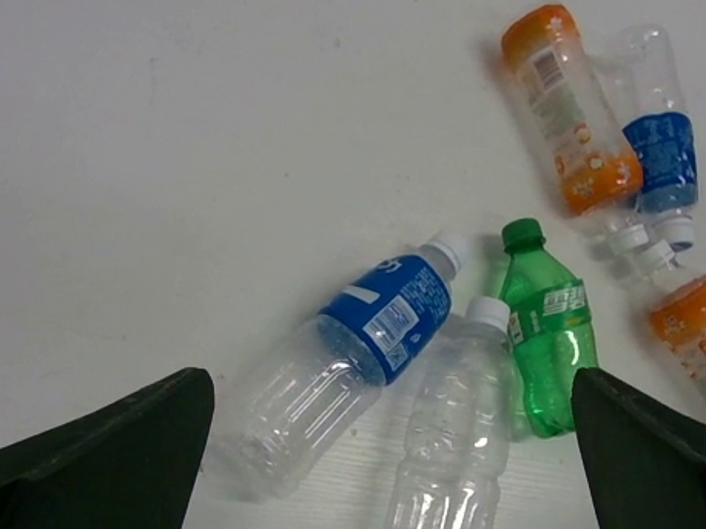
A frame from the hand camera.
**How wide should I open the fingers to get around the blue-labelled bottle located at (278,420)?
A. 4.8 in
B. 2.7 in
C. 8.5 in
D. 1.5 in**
B

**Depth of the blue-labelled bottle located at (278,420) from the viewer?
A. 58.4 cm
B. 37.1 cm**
B

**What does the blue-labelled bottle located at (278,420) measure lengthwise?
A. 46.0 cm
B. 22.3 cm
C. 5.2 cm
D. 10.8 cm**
B

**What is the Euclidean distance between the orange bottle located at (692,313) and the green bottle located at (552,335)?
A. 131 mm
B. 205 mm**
A

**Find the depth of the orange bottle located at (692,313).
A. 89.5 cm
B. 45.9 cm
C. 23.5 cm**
B

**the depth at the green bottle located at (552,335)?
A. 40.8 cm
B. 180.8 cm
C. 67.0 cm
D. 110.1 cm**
A

